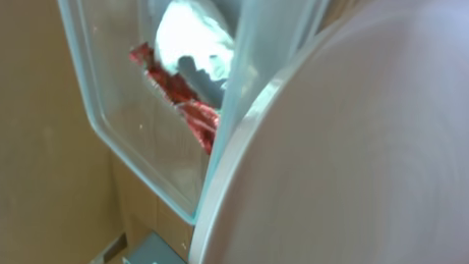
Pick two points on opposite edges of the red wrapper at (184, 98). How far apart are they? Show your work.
Actual span ~ 12.0 cm
Edges: (141, 45), (214, 135)
Apparent span = sqrt((214 - 141)**2 + (135 - 45)**2) = 116 px
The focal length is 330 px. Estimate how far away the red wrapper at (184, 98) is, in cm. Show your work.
Distance = focal length * actual span / apparent span = 330 * 12.0 / 116 = 34.1 cm
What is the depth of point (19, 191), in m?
0.635
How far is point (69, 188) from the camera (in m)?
0.756
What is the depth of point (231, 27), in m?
0.286
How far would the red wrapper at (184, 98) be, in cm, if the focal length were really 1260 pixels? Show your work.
Distance = focal length * actual span / apparent span = 1260 * 12.0 / 116 = 130.3 cm
